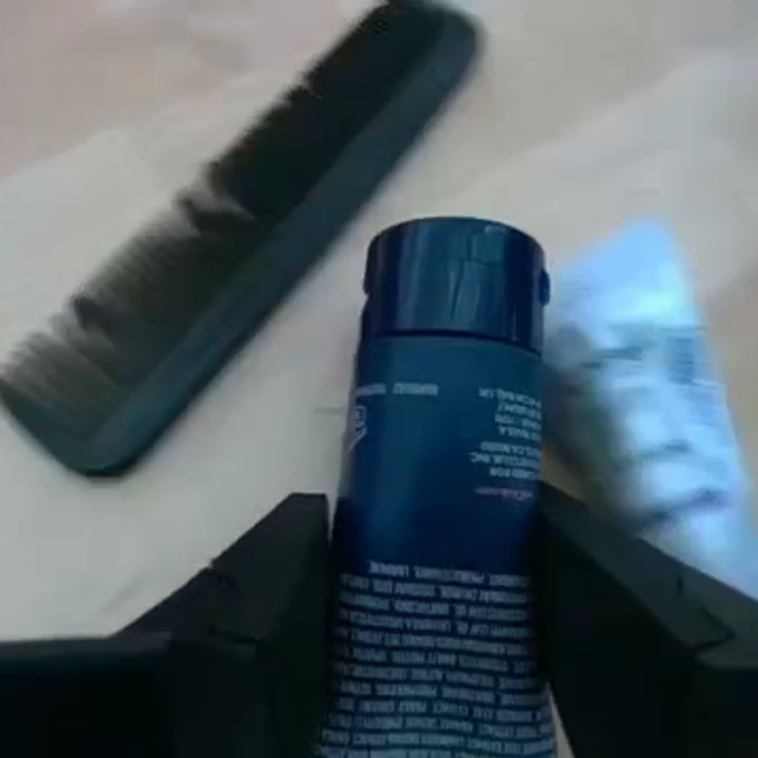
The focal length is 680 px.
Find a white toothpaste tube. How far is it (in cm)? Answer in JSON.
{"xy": [651, 401], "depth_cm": 10.2}
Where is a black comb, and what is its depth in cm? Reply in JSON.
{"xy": [251, 232], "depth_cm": 12.8}
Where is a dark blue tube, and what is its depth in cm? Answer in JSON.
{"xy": [443, 485], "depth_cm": 8.9}
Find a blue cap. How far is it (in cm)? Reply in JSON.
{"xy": [455, 283], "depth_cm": 9.6}
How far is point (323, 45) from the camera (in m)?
0.149
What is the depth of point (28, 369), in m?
0.115
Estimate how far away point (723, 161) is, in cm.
15.2
